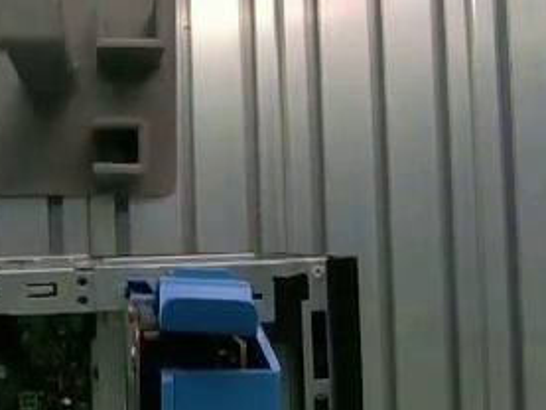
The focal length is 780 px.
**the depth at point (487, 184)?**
50.5 cm.

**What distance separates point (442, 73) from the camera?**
50.3 cm.

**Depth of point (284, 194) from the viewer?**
48.0 cm.

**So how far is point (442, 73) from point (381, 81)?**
3.8 cm.

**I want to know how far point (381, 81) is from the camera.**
49.7 cm.

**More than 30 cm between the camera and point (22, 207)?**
Yes.

